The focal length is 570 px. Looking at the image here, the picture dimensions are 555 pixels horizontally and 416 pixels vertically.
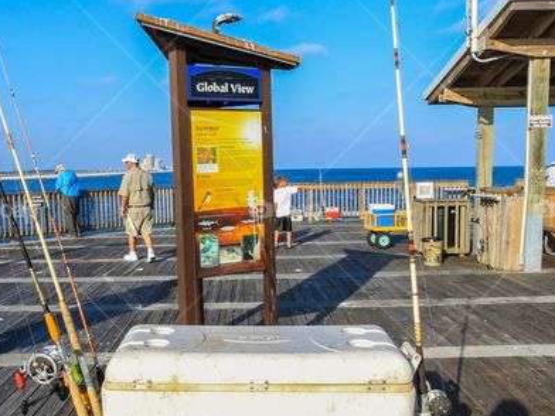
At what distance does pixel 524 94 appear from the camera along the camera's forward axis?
44.7ft

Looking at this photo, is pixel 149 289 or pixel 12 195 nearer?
pixel 149 289

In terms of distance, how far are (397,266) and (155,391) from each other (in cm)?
932

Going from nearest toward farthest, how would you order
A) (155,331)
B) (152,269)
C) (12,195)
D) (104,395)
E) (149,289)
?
1. (104,395)
2. (155,331)
3. (149,289)
4. (152,269)
5. (12,195)

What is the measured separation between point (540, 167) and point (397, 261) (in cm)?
324

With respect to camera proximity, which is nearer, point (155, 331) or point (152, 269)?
point (155, 331)

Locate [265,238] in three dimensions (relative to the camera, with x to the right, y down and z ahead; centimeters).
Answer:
(-13, 32, 553)

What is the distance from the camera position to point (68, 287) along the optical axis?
8.83m

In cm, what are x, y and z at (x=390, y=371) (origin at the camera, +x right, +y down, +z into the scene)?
(42, 62, 210)

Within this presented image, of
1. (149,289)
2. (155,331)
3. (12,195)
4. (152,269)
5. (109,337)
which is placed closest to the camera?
(155,331)

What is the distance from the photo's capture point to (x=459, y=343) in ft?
19.8

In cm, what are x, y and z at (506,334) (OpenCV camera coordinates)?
(252, 143, 632)

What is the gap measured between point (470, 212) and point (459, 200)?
0.36 m

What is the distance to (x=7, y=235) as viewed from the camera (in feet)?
55.7

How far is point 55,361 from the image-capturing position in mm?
3007

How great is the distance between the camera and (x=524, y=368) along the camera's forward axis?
523 cm

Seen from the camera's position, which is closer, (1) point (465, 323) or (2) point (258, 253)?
(2) point (258, 253)

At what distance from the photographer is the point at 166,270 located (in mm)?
10584

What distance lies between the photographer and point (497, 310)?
24.5ft

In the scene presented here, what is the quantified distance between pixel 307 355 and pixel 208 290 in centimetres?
700

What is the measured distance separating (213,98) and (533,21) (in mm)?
6565

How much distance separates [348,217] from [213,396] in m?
19.9

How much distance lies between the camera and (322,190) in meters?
21.4
